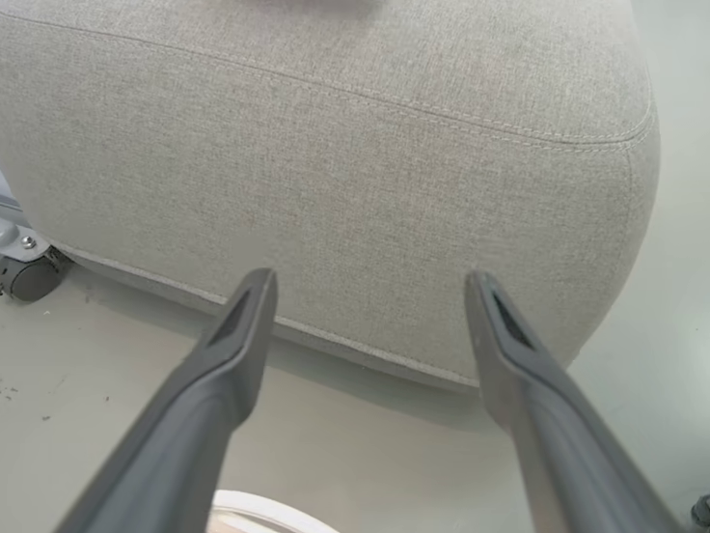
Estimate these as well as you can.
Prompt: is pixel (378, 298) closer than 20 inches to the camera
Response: yep

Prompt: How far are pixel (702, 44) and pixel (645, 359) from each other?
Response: 43.7 inches

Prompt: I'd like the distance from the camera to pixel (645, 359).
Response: 22.2 inches

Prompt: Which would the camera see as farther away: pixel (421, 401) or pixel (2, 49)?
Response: pixel (421, 401)

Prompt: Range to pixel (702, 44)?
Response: 47.6 inches

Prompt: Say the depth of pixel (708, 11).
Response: 54.5 inches

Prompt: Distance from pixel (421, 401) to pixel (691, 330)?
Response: 14.5 inches

